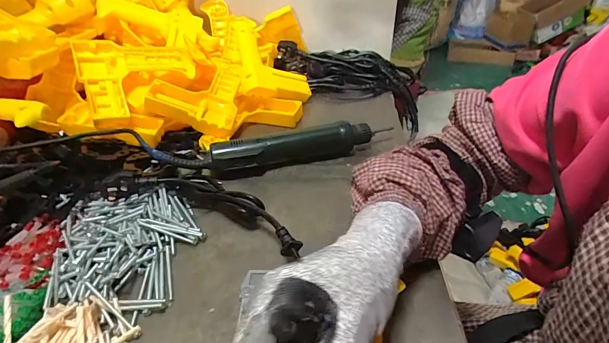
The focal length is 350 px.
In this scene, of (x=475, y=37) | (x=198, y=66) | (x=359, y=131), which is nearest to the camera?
(x=359, y=131)

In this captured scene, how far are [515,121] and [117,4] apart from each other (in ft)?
1.937

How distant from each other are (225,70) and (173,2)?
0.222 meters

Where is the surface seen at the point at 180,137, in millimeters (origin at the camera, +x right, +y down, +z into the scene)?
(-175, -48, 492)

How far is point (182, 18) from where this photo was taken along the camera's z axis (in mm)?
593

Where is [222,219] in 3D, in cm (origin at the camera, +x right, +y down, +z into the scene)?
(-9.0, 5.3, 38.3)

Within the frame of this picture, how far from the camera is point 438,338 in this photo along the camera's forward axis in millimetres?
270

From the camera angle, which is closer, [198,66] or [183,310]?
[183,310]

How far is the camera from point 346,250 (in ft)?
0.715

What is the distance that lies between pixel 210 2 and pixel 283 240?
1.832 feet

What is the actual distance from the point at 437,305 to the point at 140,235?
11.26 inches

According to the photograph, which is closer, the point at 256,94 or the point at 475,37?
the point at 256,94

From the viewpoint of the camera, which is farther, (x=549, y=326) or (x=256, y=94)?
(x=256, y=94)

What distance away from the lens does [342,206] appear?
1.283 ft

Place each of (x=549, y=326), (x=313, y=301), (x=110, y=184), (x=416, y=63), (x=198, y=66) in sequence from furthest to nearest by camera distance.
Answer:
(x=416, y=63), (x=198, y=66), (x=110, y=184), (x=549, y=326), (x=313, y=301)

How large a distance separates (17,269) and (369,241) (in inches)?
11.56

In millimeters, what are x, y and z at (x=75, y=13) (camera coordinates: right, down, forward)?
(-321, -222, 492)

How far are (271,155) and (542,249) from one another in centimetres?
30.4

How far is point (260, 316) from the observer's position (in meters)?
0.178

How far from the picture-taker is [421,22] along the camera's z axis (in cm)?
111.8

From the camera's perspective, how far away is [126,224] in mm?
360

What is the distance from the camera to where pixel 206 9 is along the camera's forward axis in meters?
0.718

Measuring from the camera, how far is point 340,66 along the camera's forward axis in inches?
25.49
